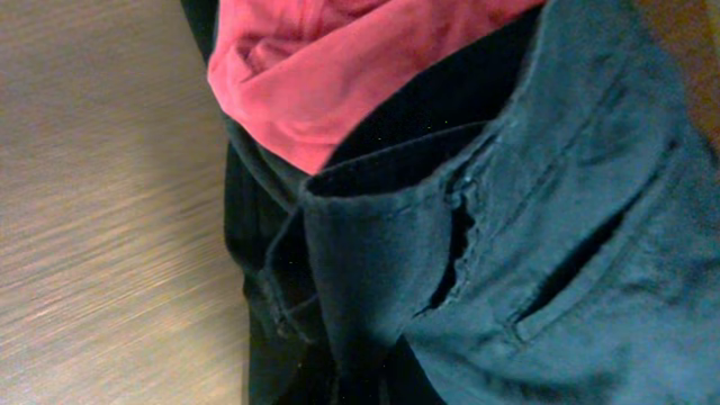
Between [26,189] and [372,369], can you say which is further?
[26,189]

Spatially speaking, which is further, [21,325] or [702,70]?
[702,70]

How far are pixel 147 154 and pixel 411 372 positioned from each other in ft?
0.526

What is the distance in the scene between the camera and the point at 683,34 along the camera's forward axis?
24.7 centimetres

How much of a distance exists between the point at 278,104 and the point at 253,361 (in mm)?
130

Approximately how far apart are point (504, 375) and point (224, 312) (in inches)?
6.93

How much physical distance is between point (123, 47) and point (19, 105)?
4.9 cm

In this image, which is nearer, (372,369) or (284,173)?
(372,369)

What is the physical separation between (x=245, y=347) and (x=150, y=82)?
13.8 cm

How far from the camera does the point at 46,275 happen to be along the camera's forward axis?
0.163 m

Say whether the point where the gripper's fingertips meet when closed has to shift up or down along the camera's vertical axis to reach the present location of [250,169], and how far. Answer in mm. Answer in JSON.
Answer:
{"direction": "up", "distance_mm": 50}

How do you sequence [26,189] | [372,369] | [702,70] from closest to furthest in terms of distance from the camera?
[372,369], [26,189], [702,70]

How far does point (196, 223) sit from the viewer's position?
17.8 cm

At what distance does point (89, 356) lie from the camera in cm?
17.0

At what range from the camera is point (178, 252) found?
177 mm

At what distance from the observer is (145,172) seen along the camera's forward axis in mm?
171

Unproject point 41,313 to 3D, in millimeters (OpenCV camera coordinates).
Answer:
(-143, 51, 164)

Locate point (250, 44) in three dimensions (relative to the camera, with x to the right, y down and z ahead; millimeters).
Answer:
(-48, -71, 165)

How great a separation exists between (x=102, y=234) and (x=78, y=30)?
0.092 m

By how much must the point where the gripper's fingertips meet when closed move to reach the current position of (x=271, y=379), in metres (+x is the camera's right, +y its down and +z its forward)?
(-0.044, 0.057, 0.093)

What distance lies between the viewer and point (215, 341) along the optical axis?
18.4cm

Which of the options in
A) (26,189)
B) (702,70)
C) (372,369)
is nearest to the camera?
(372,369)

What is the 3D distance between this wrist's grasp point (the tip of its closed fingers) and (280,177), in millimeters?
98

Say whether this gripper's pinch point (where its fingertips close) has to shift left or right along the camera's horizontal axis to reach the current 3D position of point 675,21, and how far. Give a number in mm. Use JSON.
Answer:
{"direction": "right", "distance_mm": 215}

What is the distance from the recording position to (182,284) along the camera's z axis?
0.585 feet

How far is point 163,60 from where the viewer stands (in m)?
0.170

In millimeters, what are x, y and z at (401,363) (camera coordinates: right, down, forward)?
(8, 30, 67)
